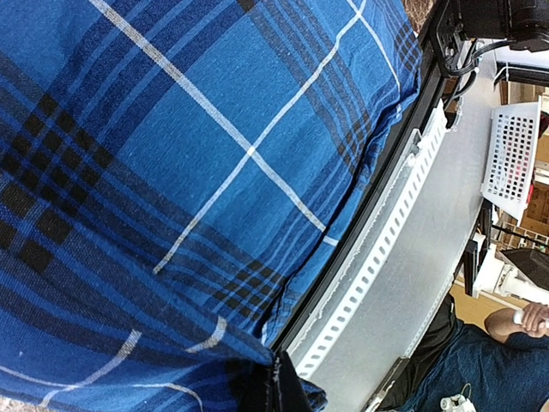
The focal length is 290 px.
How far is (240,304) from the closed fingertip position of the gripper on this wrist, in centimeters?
6.5

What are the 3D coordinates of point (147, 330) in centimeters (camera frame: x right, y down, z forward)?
(-3.8, 3.9, 8.3)

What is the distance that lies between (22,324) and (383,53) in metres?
0.222

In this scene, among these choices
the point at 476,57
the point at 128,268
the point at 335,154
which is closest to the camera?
the point at 128,268

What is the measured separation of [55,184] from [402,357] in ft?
1.928

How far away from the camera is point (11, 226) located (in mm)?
62

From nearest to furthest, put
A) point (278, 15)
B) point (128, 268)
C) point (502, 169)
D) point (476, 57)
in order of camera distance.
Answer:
point (128, 268)
point (278, 15)
point (476, 57)
point (502, 169)

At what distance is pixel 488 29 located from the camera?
226 mm

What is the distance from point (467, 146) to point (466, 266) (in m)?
0.388

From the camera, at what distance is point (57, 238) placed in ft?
0.232

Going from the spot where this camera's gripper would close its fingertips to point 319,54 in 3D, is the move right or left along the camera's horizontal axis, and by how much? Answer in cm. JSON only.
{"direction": "right", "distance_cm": 2.4}

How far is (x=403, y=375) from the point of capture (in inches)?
28.53

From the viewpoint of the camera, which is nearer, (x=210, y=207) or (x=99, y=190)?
(x=99, y=190)

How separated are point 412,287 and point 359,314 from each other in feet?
0.436

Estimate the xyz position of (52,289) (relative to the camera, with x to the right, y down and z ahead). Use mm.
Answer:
(-62, 24, 68)

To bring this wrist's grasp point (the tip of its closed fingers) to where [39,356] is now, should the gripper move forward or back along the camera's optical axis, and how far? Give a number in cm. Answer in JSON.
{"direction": "back", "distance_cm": 2.9}

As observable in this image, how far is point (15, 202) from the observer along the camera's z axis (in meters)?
0.065

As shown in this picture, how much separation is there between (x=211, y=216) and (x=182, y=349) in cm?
5.8

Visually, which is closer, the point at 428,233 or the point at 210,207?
the point at 210,207

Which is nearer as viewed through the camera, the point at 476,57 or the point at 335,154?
the point at 335,154

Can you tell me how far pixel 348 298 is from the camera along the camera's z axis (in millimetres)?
254

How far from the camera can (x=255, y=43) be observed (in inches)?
4.28

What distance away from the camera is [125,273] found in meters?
0.083

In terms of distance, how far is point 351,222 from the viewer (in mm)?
228

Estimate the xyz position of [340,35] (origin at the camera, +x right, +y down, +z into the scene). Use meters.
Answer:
(0.040, -0.092, 0.136)

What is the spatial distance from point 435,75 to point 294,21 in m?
0.226

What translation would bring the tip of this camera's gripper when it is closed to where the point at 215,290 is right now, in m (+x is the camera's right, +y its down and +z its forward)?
(-0.028, -0.012, 0.049)
